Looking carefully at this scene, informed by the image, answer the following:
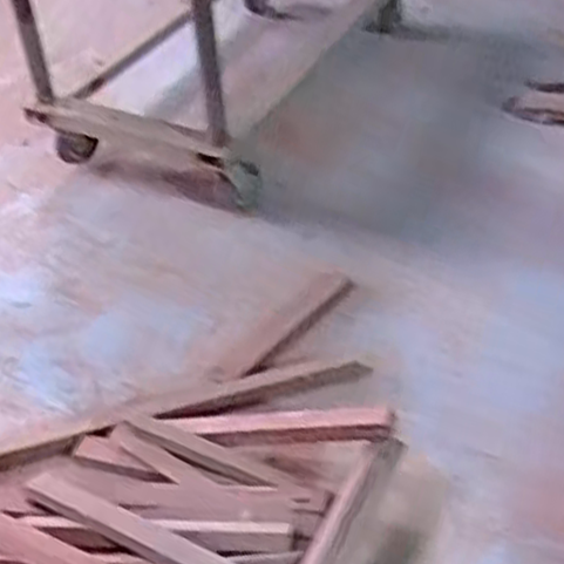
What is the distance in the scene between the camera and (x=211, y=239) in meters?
1.939

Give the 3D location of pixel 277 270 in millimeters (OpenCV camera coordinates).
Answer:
(-10, -26, 1913)

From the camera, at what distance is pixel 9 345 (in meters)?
1.793

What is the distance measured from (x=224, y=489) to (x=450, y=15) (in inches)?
65.80

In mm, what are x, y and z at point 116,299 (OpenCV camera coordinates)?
(-340, 34, 1851)

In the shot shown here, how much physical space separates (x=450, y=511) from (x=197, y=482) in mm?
408

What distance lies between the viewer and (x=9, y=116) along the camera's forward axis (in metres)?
2.448

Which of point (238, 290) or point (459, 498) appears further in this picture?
point (238, 290)

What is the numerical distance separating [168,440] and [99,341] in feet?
1.089

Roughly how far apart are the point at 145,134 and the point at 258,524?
37.79 inches

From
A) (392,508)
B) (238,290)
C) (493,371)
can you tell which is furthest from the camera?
(238,290)

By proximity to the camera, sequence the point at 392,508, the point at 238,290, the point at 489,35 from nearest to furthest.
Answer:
the point at 392,508 < the point at 238,290 < the point at 489,35

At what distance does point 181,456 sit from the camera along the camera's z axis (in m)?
1.479

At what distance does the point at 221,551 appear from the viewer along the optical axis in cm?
129.5

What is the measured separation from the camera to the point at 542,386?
159.5 cm

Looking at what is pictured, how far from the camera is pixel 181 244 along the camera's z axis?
75.54 inches

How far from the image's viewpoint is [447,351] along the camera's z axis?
1691mm

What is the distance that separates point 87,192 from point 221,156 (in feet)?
1.235

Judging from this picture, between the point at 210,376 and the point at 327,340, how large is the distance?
231mm

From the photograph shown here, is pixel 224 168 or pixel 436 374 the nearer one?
pixel 436 374

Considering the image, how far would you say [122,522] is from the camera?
1.343 m

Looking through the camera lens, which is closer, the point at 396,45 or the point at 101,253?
the point at 101,253

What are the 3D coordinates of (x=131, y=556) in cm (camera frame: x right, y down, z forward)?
(-21.2, 38.8, 130.5)
